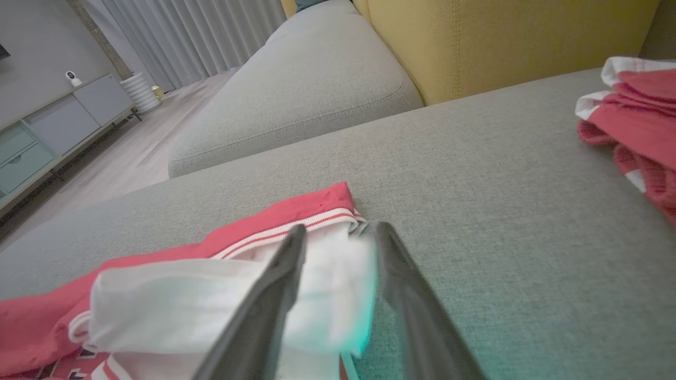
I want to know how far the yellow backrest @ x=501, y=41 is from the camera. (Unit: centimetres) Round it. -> 34
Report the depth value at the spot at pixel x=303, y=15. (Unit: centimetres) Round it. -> 176
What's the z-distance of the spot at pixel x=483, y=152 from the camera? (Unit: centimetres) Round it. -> 20
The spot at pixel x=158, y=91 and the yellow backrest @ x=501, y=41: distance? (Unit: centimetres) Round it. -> 385
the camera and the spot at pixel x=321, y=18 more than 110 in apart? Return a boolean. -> False
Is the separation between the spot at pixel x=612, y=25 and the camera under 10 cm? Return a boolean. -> False
